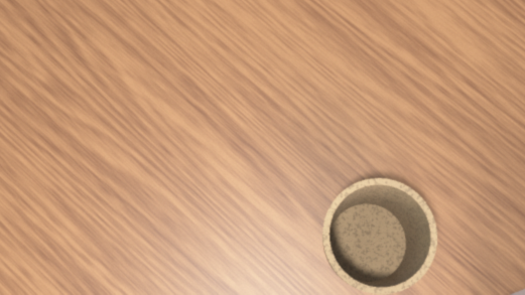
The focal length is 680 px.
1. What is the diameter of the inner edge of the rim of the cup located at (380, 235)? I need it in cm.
4 centimeters
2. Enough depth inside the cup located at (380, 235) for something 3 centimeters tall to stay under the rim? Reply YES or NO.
YES
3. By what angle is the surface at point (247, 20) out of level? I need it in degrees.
0°
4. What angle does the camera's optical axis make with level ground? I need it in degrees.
79°
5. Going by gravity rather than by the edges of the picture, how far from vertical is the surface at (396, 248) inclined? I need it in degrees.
90°
